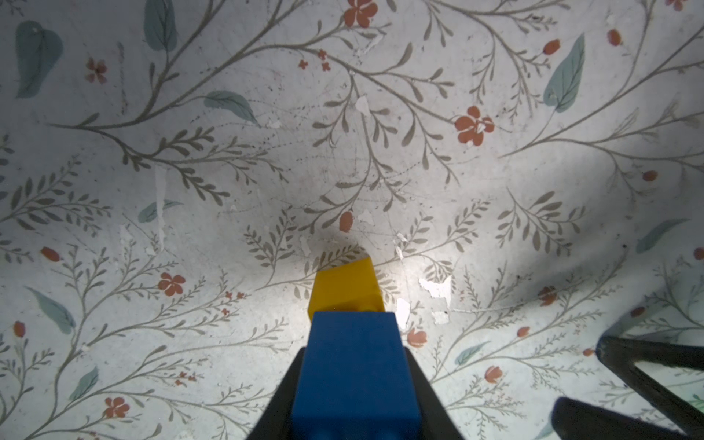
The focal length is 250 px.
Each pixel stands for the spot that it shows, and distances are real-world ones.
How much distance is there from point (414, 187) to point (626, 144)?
115 millimetres

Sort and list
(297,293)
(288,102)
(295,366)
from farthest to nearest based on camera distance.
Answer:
1. (297,293)
2. (288,102)
3. (295,366)

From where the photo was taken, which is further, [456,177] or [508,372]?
[508,372]

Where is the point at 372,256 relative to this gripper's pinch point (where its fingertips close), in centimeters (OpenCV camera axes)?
(1.1, -3.1, 4.3)

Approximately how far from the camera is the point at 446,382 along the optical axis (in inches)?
6.20

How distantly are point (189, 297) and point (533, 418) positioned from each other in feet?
0.760

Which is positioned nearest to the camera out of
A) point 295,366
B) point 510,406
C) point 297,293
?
point 295,366

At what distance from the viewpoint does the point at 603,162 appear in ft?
0.437

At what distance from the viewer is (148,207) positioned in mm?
128

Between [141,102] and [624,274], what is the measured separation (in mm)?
278

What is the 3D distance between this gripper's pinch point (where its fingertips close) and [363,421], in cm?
3.5

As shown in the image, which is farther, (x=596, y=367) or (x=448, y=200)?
(x=596, y=367)

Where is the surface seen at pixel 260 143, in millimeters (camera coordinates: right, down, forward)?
(-46, -36, 124)

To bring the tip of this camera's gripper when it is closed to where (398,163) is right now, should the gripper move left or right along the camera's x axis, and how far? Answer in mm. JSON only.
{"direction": "right", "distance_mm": 24}

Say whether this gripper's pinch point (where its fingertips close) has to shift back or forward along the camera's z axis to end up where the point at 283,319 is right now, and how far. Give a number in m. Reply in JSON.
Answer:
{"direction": "forward", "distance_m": 0.049}

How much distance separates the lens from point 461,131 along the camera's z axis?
12.7cm

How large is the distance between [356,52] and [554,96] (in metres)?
0.102

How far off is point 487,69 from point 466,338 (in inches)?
5.55

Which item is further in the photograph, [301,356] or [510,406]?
[510,406]

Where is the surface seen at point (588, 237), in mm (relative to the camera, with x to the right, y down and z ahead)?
(136, 9, 141)

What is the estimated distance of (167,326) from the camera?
0.142 m

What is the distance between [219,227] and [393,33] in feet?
0.413

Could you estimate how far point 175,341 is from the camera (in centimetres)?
14.4

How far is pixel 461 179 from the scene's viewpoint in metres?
0.132

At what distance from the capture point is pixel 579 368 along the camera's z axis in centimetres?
16.0

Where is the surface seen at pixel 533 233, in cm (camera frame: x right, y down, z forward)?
(10.3, 0.7, 14.0)

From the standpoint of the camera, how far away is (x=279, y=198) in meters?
0.130
